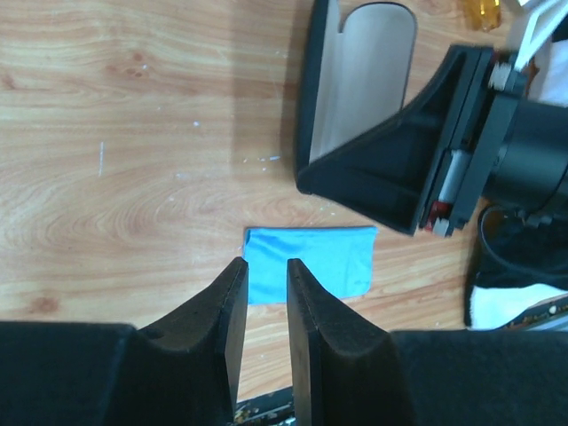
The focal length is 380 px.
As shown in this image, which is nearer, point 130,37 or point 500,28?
point 130,37

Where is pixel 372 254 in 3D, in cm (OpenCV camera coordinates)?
(8.8, 4.1, 38.6)

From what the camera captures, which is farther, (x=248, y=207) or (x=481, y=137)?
(x=248, y=207)

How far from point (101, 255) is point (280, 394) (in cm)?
21.1

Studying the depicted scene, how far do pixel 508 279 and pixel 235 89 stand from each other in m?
0.363

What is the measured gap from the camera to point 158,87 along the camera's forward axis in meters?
0.265

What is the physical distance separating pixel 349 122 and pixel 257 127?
9.0 centimetres

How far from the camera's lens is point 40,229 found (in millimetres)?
240

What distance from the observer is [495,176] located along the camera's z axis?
19.8cm

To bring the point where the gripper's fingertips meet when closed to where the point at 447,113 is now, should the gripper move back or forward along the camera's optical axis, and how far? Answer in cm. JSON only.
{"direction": "forward", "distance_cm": 4.0}

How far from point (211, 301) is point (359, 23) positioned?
1.021 feet

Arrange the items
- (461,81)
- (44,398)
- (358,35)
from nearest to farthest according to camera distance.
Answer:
1. (44,398)
2. (461,81)
3. (358,35)

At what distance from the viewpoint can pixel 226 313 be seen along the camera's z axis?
0.290ft

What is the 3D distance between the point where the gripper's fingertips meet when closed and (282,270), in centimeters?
18.6

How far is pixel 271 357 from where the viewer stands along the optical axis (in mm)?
342

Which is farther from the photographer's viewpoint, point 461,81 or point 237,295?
point 461,81

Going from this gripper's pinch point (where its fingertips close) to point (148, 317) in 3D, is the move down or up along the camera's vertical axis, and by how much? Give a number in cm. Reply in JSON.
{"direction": "down", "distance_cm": 5.8}

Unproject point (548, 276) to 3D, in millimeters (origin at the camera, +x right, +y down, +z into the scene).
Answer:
(289, 69, 425)

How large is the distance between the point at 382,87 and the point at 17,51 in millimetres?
285

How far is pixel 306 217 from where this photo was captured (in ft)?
1.120

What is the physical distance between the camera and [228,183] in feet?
0.985

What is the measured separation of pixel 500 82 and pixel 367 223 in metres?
0.217

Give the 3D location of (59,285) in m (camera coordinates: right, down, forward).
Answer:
(-0.151, 0.049, 0.249)

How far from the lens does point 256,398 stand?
1.122 feet

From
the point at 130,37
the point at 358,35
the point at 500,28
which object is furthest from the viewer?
the point at 500,28

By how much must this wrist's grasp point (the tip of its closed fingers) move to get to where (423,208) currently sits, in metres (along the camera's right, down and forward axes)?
(0.082, -0.023, 0.062)

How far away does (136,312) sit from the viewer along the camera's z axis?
0.910ft
